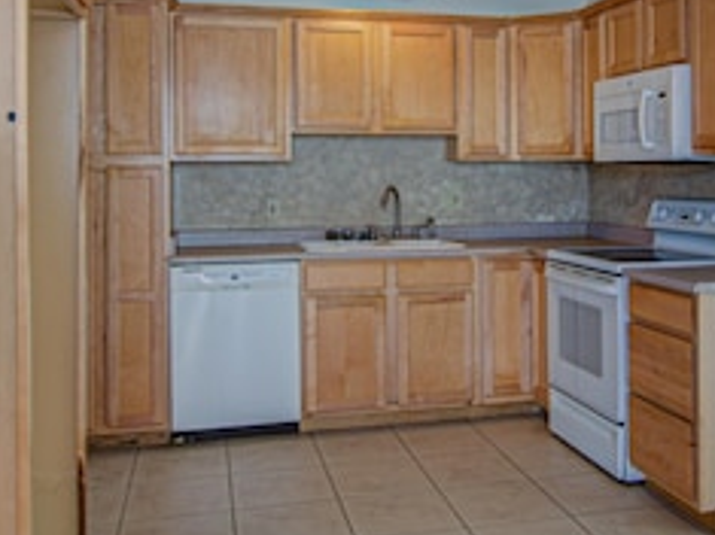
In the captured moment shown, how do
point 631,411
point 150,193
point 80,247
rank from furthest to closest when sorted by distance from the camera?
1. point 150,193
2. point 631,411
3. point 80,247

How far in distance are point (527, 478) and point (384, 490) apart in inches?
24.9

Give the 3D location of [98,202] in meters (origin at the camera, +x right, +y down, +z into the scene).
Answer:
(-1.22, -0.34, 4.40)

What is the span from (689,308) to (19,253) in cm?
236

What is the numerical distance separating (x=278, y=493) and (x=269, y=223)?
71.5 inches

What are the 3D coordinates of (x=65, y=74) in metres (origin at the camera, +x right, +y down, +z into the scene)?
(-0.91, -0.63, 2.86)

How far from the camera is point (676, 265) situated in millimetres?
3789

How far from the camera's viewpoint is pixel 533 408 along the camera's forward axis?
4949mm

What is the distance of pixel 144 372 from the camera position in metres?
4.52

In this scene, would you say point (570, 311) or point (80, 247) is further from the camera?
point (570, 311)

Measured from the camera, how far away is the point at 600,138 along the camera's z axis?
4510 millimetres

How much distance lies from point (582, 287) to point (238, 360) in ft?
5.74

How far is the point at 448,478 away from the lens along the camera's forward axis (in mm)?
3952

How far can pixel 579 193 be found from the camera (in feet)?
18.2

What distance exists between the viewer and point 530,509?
11.7 ft

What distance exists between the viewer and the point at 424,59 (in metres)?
4.88

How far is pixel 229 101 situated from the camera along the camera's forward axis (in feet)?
15.4

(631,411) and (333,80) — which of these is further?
(333,80)

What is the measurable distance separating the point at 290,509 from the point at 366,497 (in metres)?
0.32

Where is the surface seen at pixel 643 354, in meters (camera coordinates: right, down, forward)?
(1.19, 0.35, 3.59)

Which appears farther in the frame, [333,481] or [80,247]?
[333,481]

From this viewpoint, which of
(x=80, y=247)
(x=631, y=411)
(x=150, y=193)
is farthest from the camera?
(x=150, y=193)

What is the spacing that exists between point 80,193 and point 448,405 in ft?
8.31
